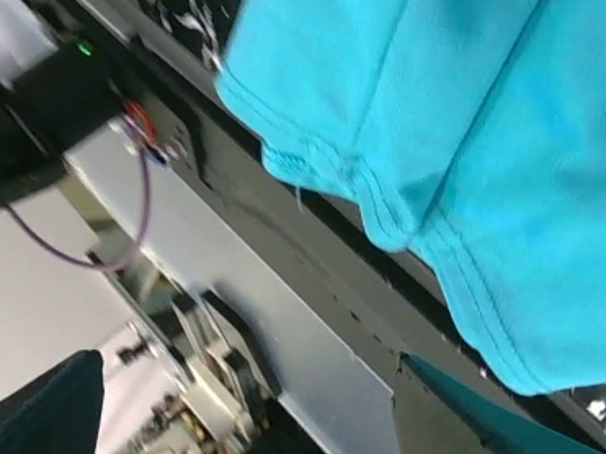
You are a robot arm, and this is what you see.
The arm's lateral step to align the jaws with the cloth at <518, 66> is 69 millimetres to the right.
The forward offset of the cloth at <518, 66> from the gripper's fingertips along the tool axis is 62 millimetres.
